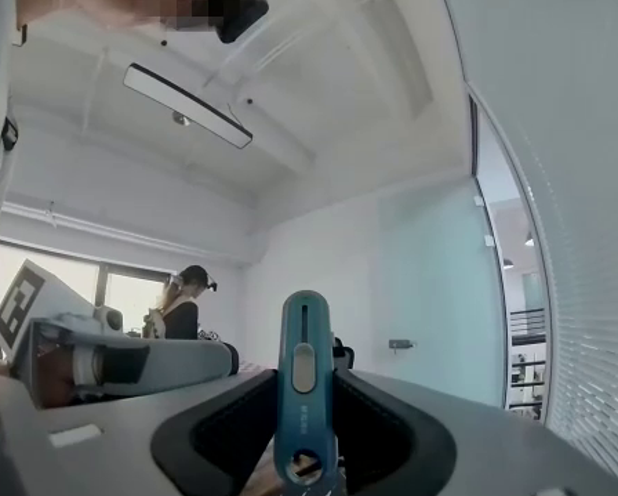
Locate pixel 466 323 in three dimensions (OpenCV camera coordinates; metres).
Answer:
(1.235, 0.567, 1.317)

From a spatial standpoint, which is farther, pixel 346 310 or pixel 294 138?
pixel 294 138

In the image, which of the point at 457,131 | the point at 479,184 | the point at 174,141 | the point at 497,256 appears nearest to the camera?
the point at 497,256

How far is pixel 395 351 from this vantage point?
1588mm

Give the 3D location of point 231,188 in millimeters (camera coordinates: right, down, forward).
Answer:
(-1267, -983, 3268)

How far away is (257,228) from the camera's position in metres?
3.28

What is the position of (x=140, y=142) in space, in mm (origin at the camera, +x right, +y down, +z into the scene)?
(-2257, -1462, 2238)

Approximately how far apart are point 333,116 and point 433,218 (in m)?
1.71

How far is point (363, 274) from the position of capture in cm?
198.6

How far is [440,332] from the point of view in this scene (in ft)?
4.66

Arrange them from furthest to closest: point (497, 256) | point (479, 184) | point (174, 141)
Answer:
1. point (174, 141)
2. point (479, 184)
3. point (497, 256)

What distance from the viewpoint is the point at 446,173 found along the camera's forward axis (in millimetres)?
1718

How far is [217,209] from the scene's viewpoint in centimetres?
301.1

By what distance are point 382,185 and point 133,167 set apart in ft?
10.07

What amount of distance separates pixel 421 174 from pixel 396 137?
62.4cm

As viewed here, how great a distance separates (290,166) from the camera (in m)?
2.74

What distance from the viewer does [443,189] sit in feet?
5.56

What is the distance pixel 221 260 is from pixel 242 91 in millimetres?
2166

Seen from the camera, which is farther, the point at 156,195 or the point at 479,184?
the point at 156,195

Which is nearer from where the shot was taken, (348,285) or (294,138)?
(348,285)

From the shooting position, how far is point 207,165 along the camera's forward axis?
2.83 m

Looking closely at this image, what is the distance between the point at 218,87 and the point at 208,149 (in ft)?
3.62

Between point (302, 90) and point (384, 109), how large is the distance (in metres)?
0.98
